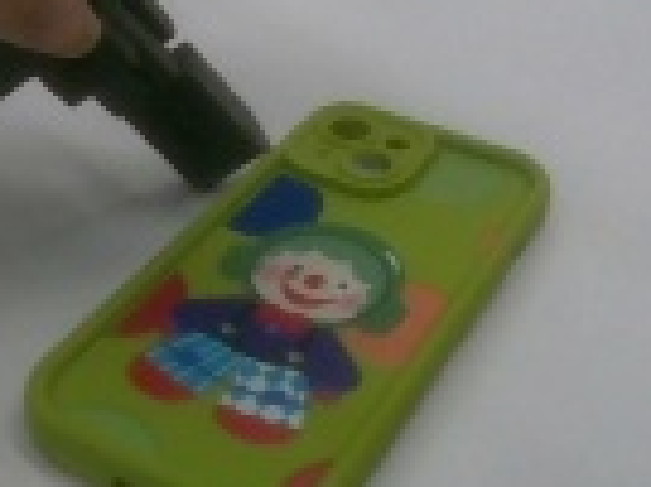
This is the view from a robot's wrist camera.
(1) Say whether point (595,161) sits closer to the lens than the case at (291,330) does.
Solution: No.
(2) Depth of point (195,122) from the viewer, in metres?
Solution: 0.28
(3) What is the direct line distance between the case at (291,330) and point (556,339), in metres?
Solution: 0.07
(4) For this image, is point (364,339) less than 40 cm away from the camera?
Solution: Yes.
